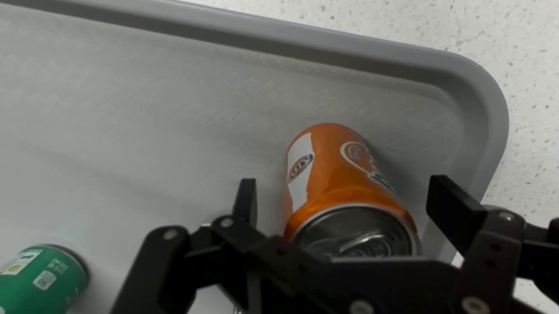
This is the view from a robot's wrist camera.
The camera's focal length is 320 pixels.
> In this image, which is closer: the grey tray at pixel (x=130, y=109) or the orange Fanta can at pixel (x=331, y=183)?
The orange Fanta can, I think.
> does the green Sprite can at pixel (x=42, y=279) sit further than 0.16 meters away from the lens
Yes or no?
Yes
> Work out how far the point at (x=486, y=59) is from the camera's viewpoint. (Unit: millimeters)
About 198 millimeters.
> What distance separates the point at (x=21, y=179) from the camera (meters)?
Estimated at 0.235 meters.
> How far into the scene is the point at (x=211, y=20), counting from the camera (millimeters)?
About 179 millimeters from the camera.
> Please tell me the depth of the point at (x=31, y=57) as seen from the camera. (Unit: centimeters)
Roughly 20.2 centimeters from the viewpoint.
